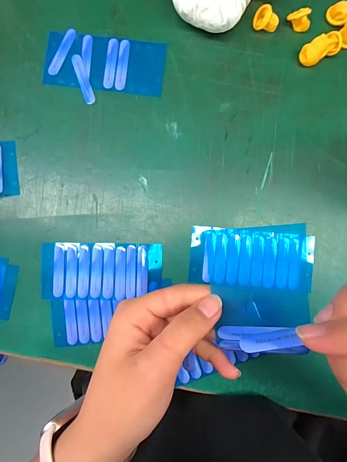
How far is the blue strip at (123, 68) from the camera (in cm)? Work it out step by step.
Edges: (125, 39), (119, 90)
True size ≈ 5.2 cm
Size in the image = √((125 - 119)² + (90 - 39)²) = 51 px
Focal length ≈ 270 px
Distance = focal length · true size / size in the image = 270 · 5.2 / 51 = 27.5 cm
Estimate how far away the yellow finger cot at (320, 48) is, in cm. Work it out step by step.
Edges: (298, 59), (341, 37)
True size ≈ 4.7 cm
Size in the image = √((341 - 298)² + (59 - 37)²) = 48 px
Distance = focal length · true size / size in the image = 270 · 4.7 / 48 = 26.4 cm
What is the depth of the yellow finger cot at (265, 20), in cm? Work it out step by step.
Edges: (267, 3), (267, 32)
True size ≈ 2.8 cm
Size in the image = 32 - 3 = 29 px
Distance = focal length · true size / size in the image = 270 · 2.8 / 29 = 26.1 cm
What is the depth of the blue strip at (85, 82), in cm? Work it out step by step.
Edges: (74, 54), (91, 104)
True size ≈ 5.3 cm
Size in the image = √((91 - 74)² + (104 - 54)²) = 53 px
Distance = focal length · true size / size in the image = 270 · 5.3 / 53 = 27.0 cm
